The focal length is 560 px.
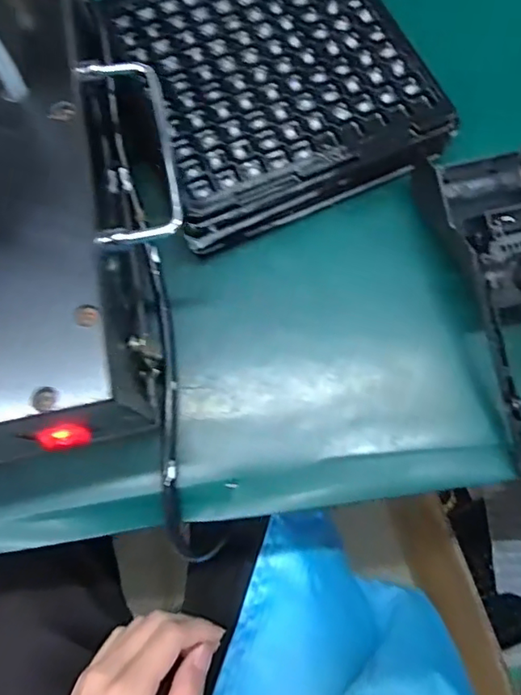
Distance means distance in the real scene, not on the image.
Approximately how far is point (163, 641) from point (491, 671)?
425mm

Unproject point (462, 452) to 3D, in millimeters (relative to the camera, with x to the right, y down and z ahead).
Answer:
(102, 50, 294)

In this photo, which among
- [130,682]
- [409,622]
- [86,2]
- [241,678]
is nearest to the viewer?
[86,2]

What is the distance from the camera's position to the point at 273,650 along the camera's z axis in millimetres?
453

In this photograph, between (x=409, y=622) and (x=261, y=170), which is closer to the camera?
(x=261, y=170)

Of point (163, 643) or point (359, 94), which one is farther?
point (163, 643)

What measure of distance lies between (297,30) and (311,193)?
0.102 meters

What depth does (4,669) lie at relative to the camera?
47.5 cm

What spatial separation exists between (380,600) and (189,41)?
0.485 meters

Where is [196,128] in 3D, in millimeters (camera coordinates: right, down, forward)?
(-35, -121, 290)

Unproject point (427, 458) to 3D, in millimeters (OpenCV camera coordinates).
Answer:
(85, 53, 296)

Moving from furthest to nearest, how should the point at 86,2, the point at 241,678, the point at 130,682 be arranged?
the point at 241,678 > the point at 130,682 > the point at 86,2

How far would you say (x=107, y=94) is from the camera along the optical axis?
0.960 ft

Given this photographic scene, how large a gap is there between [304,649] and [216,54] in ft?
1.379

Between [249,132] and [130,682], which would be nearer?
[249,132]

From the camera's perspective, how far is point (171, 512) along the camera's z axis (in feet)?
0.949

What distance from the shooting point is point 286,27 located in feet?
1.002

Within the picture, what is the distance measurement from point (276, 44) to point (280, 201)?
0.321ft

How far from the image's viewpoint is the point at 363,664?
0.446 metres

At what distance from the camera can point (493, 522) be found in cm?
81.1

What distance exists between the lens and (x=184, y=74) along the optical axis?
29.9 centimetres

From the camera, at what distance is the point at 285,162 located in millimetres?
285
